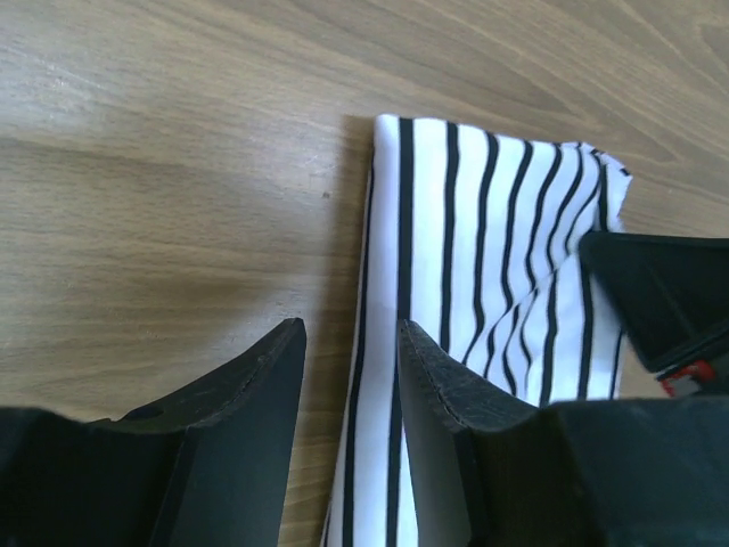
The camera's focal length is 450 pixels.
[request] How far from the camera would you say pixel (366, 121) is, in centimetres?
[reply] 17.5 centimetres
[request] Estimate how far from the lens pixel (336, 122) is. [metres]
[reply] 0.170 metres
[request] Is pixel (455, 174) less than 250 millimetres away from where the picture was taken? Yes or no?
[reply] yes
